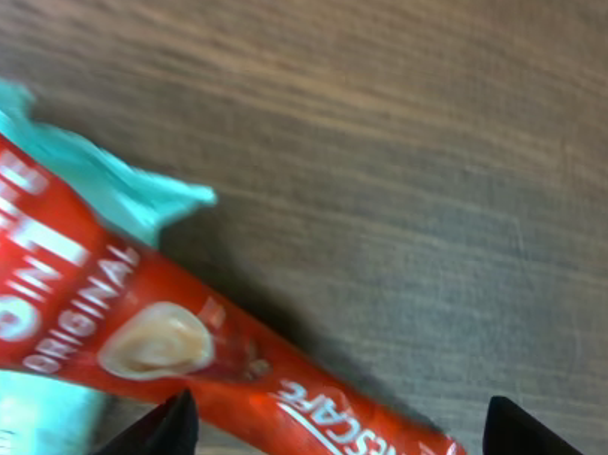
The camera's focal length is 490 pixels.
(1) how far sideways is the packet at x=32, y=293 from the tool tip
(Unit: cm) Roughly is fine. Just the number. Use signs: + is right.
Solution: -4
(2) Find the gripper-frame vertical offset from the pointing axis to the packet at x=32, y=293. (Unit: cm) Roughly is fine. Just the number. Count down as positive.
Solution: -4
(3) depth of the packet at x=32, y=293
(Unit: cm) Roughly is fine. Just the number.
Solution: 7
